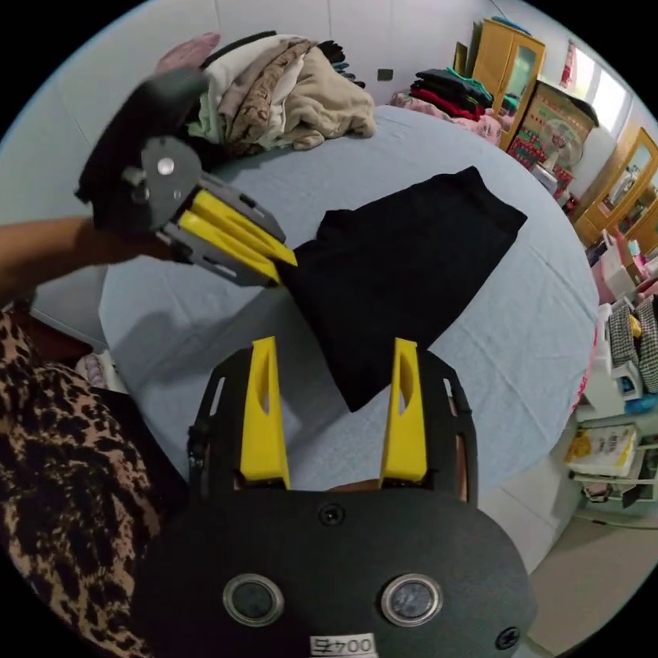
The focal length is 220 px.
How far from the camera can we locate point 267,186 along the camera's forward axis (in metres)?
0.436

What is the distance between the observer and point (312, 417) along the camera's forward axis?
26.7 centimetres

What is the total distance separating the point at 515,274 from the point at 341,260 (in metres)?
0.337

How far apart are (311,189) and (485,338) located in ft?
1.429

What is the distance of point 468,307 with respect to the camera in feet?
1.022

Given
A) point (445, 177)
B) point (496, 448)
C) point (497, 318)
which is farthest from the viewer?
point (445, 177)

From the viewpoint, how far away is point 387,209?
14.63 inches

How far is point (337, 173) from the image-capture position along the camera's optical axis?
17.27 inches

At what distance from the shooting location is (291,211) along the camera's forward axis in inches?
15.61

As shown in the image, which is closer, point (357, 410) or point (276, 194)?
point (357, 410)

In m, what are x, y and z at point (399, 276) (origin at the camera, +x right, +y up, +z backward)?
(0.106, 0.081, -0.319)

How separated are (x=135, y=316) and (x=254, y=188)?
37.3 centimetres

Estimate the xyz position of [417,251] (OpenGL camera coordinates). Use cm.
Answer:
(14.4, 13.0, -33.5)

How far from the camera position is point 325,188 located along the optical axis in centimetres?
41.9

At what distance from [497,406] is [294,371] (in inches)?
11.98

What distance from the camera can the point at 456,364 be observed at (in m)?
0.281

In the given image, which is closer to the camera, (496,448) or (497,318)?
(496,448)

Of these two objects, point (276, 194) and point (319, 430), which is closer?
point (319, 430)

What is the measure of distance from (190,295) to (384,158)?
0.545 metres

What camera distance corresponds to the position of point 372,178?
0.428 metres

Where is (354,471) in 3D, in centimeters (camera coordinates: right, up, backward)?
(3.2, -18.0, -24.0)

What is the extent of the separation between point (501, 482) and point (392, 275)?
35.9 centimetres

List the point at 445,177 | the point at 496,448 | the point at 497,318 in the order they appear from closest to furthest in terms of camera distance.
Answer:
the point at 496,448
the point at 497,318
the point at 445,177
